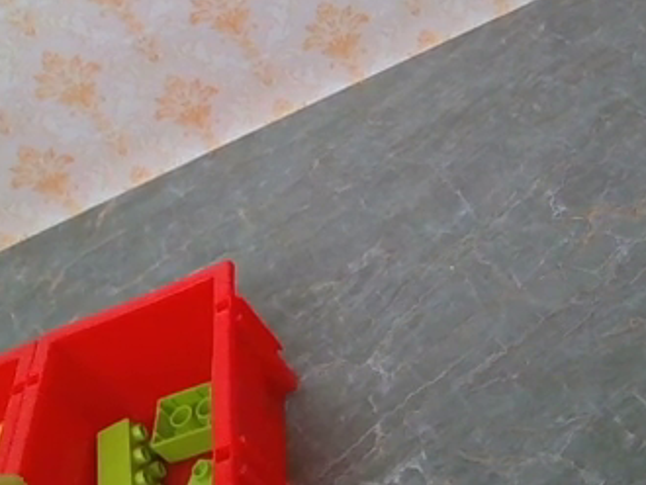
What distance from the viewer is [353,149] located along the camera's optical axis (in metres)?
0.58

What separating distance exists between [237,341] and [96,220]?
33.0 cm

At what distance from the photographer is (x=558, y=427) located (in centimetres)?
35.1

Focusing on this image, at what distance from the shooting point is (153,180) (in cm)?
68.1

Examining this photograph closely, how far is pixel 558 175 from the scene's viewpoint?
0.47 m

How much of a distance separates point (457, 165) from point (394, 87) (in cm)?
13.1

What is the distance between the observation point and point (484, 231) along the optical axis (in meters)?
0.46

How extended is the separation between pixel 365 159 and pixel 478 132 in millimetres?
88

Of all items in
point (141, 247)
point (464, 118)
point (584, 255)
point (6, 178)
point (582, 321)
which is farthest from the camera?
point (6, 178)

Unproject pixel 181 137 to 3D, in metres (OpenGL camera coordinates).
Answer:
(-0.123, 0.093, -0.694)

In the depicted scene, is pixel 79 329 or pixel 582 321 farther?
pixel 79 329

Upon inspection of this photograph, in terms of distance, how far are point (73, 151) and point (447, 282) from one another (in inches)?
15.42

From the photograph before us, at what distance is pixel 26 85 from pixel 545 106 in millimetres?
417

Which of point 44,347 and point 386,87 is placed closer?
point 44,347

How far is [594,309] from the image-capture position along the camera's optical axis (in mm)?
387

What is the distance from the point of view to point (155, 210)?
64.8 cm

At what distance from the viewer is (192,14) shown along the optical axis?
0.63m

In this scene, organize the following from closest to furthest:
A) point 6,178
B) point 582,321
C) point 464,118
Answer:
point 582,321
point 464,118
point 6,178

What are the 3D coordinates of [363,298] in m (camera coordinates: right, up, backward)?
(0.025, -0.034, -0.469)

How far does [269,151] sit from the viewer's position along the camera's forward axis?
0.63 metres

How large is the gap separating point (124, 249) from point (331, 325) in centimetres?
23.1

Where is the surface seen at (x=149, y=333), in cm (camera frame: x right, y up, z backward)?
(-9.3, -5.0, -43.4)
